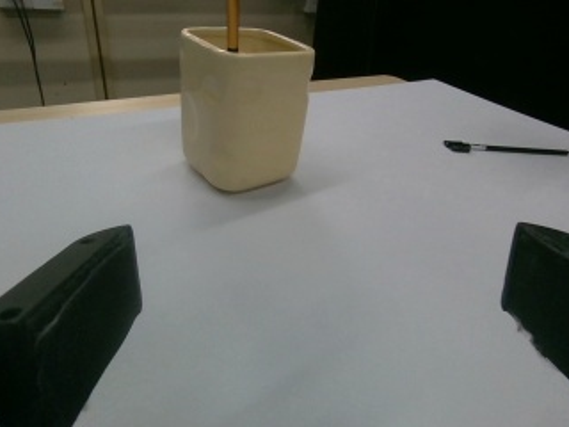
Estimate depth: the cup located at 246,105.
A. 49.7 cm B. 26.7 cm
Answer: B
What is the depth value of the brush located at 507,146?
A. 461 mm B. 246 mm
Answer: A
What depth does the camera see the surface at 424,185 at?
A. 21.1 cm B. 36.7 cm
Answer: B
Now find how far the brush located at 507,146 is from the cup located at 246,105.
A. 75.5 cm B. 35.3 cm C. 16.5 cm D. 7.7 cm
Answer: B
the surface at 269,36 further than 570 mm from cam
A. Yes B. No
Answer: B
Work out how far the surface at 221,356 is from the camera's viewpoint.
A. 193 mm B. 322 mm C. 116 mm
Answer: A
